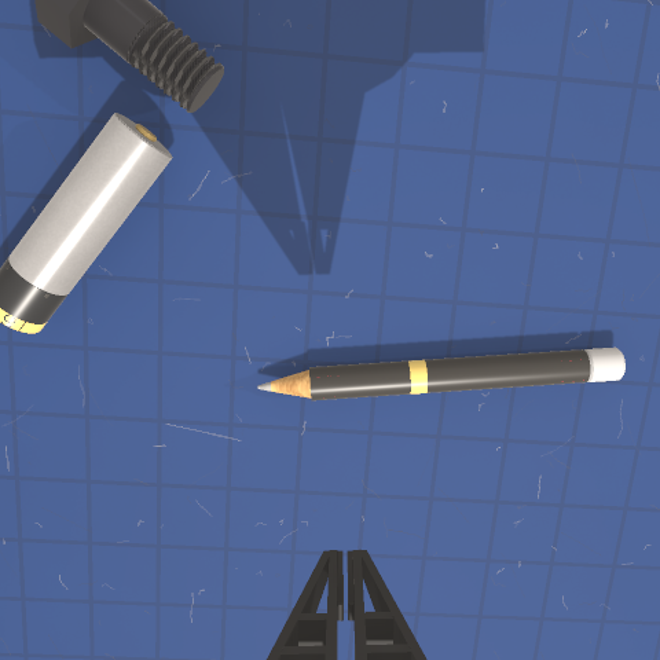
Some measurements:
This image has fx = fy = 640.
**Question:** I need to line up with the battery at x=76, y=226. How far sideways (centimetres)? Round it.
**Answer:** Left: 7 cm

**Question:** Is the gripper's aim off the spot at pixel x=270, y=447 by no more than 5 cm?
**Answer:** Yep

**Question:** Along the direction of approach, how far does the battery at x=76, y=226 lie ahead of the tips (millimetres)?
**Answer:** 55 mm

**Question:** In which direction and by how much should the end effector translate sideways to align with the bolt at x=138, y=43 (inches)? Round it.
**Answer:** Left: 2 in

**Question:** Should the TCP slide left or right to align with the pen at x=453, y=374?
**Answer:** Right

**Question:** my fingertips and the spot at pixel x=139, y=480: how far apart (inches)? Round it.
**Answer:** 4 in

